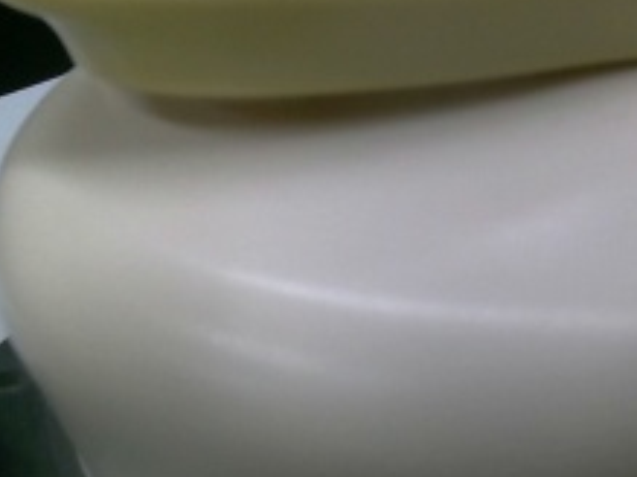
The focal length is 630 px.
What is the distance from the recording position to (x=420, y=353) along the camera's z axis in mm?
57

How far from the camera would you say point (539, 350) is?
0.056 metres

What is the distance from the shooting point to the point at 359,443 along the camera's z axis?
56 millimetres

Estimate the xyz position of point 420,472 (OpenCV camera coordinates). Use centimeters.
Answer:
(0.9, 2.0, 5.4)

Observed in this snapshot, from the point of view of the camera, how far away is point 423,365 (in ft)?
0.186

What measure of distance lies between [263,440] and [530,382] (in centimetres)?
2.5

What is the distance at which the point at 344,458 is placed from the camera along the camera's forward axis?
56mm

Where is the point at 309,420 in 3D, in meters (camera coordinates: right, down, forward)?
(-0.001, 0.016, 0.058)

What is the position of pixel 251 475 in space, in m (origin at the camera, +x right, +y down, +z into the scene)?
(-0.006, 0.022, 0.061)

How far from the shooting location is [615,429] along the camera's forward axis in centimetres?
5.2

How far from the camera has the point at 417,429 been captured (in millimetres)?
55

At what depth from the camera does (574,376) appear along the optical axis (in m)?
0.054

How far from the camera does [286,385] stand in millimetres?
60
